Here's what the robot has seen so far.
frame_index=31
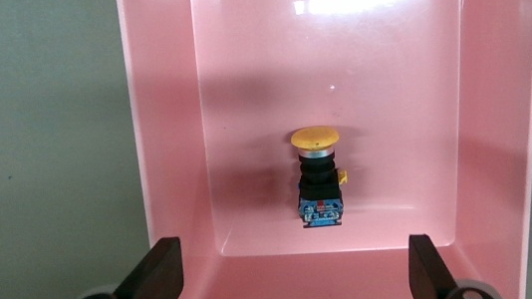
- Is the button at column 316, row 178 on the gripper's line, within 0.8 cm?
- nope
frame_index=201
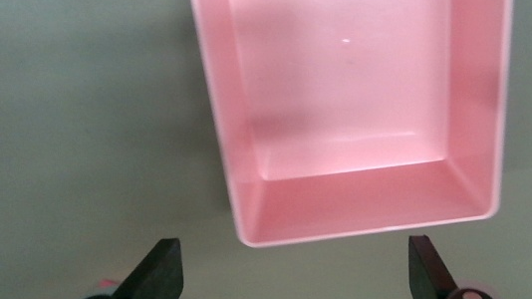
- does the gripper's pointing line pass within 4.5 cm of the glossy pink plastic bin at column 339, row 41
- nope
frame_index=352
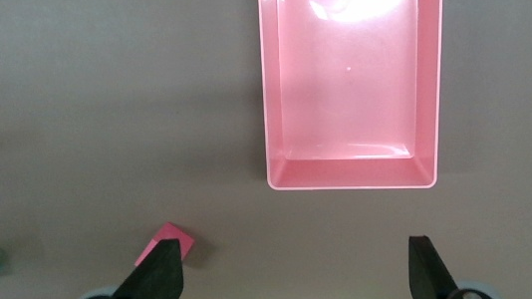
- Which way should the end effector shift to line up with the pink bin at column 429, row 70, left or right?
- right
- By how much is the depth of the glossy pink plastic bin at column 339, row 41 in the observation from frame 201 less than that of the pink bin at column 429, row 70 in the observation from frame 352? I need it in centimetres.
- 14.9 cm
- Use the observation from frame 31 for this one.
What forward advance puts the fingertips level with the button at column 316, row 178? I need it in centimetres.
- 14.2 cm
